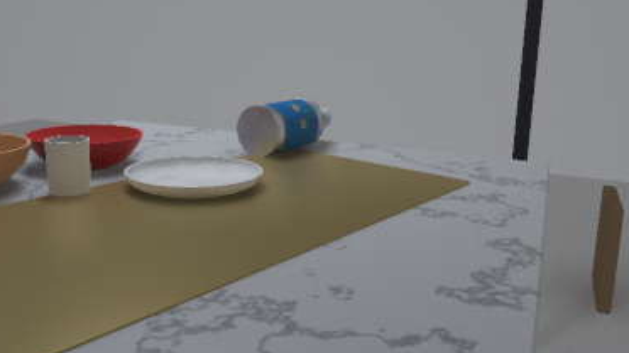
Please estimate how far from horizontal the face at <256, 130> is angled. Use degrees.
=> 90
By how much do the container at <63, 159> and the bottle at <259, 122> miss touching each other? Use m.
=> 0.228
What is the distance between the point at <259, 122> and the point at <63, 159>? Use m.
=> 0.266
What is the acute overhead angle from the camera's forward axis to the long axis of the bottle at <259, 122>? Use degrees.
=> 31
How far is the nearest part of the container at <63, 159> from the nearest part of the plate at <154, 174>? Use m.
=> 0.032
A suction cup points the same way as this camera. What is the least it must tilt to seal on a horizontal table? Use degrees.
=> 76
